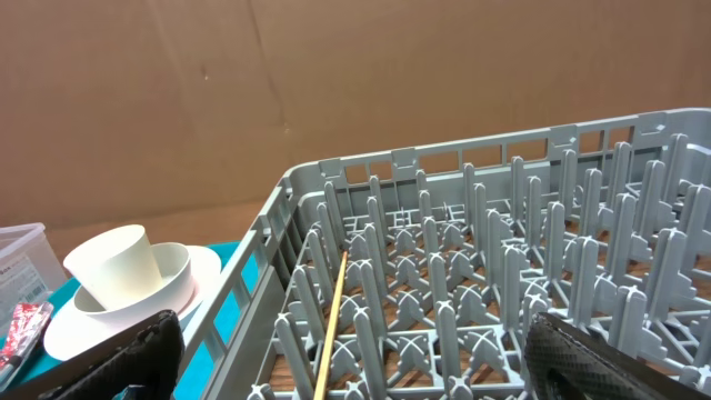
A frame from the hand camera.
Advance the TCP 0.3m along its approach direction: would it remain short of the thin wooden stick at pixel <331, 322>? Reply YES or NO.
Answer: NO
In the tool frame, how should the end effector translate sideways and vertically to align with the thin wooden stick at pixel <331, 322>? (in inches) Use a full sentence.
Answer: Aligning the claw with the thin wooden stick at pixel <331, 322> in the tool frame takes 0.7in left and 6.1in down.
